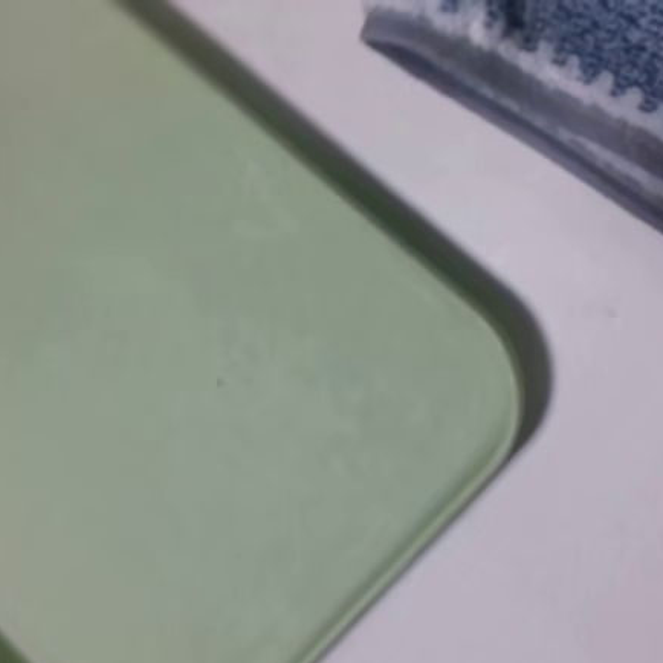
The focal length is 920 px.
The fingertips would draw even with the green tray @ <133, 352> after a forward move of 0.21 m.
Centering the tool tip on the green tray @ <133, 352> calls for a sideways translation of 0.07 m to the left.
